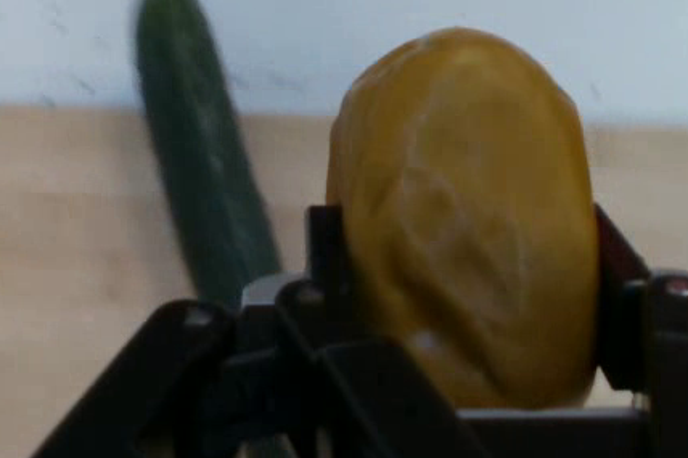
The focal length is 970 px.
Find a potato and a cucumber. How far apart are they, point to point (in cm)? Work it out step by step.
Potato: pixel (468, 211), depth: about 15.1 cm
Cucumber: pixel (198, 145), depth: about 41.3 cm
Gap in the image plane: about 6.3 cm
Depth gap = 41.3 - 15.1 = 26.2 cm
Total distance = sqrt(gap in the image plane^2 + depth gap^2) = sqrt(6.3^2 + 26.2^2) = 26.9 cm
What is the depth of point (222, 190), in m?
0.405
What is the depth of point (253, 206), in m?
0.409
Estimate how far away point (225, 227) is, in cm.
39.7
